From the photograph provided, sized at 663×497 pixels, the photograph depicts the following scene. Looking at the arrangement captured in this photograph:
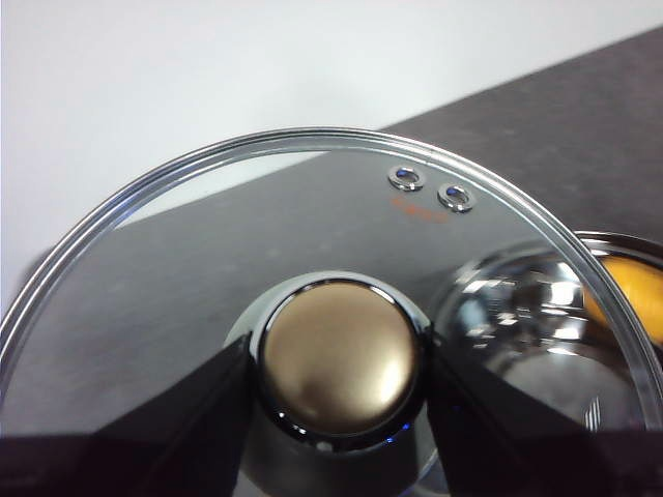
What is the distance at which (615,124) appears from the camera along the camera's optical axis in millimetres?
677

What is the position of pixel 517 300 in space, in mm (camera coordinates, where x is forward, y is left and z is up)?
(379, -143, -42)

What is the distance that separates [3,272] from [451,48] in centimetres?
84.5

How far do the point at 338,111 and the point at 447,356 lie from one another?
2.337 ft

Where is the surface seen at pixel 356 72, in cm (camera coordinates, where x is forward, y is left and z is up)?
(73.8, -2.8, 27.6)

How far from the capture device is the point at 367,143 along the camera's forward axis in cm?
19.5

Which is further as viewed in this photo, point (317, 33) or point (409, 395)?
point (317, 33)

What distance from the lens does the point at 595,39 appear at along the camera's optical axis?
2.595 ft

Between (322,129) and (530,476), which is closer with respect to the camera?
(530,476)

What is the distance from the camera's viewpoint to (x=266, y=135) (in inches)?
7.42

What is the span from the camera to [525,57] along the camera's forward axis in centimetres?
78.3

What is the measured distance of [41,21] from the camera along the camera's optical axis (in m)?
0.60

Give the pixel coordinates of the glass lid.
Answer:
[260,218]

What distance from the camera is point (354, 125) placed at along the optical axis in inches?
31.47

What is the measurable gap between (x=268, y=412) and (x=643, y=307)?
0.39 metres

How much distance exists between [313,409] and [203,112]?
70.1 cm

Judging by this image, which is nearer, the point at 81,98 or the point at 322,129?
the point at 322,129

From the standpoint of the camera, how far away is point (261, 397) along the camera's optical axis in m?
0.11
